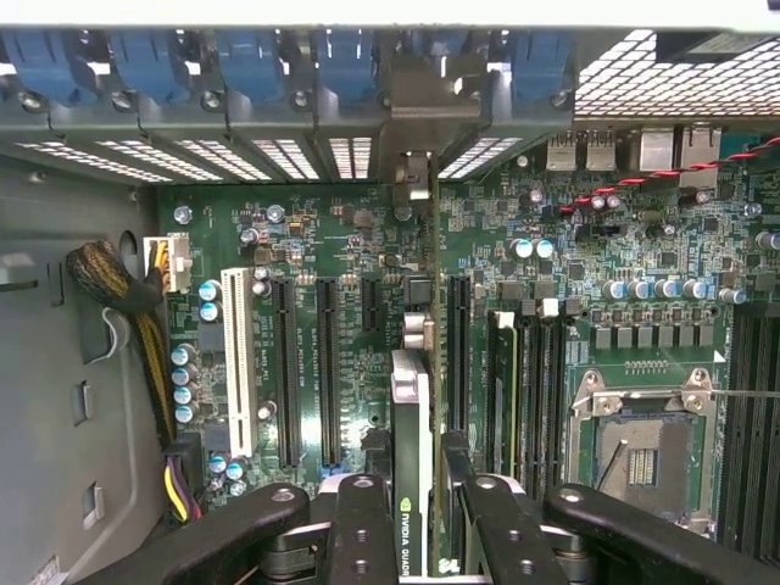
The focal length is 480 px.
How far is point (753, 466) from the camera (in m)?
0.247
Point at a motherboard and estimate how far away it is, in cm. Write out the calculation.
Location: (580, 311)
Edge pixels: (171, 342), (731, 351)
Size in pixels = √((731 - 171)² + (351 - 342)²) = 560 px
Physical size ≈ 27.7 cm
Distance = focal length × physical size / size in pixels = 480 × 27.7 / 560 = 23.7 cm
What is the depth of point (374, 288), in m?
0.223
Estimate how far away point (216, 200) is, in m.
0.220
